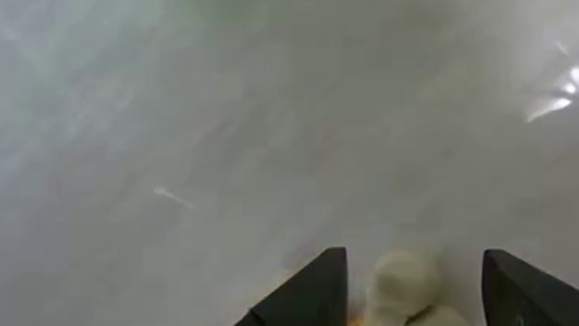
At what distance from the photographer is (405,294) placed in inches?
4.66

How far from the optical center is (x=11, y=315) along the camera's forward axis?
157mm

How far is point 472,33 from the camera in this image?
10.8 centimetres

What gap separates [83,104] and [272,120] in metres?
0.050

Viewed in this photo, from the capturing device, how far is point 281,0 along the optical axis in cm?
12.0

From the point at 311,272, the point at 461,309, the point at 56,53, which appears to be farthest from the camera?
the point at 56,53

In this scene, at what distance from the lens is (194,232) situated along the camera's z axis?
0.135 m

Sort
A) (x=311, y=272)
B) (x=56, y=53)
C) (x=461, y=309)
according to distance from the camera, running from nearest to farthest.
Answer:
(x=311, y=272) → (x=461, y=309) → (x=56, y=53)

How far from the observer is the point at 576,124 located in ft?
0.342

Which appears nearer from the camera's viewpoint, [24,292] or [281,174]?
[281,174]

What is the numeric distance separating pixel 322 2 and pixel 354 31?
10 millimetres

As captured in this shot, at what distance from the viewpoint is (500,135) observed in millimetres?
110

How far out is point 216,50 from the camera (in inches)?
4.96

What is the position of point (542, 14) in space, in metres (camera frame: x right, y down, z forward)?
(0.055, -0.033, 0.103)

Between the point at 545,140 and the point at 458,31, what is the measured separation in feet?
0.104

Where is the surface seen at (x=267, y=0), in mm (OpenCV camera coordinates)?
(-5, -38, 121)

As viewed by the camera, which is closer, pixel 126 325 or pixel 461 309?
pixel 461 309

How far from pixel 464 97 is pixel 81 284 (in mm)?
114

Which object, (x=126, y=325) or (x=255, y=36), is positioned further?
(x=126, y=325)

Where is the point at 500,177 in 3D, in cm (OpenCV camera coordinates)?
(4.9, 0.3, 11.1)

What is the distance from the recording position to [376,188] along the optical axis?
12.0cm

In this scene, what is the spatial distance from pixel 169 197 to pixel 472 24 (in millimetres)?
86

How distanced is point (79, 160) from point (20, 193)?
0.83 inches
